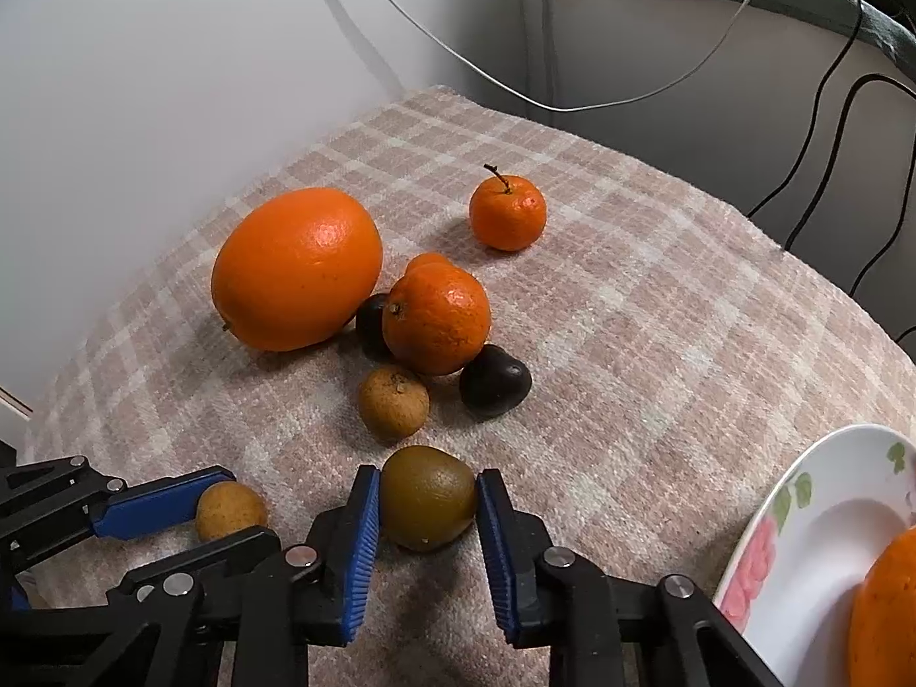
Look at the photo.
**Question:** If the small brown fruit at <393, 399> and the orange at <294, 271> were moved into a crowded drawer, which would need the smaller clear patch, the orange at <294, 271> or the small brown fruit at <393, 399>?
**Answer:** the small brown fruit

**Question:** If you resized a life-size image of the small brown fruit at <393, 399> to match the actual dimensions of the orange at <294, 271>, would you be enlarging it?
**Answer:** yes

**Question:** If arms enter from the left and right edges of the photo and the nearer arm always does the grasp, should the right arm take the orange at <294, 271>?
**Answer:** no

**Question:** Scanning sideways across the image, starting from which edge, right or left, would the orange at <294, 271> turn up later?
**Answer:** right

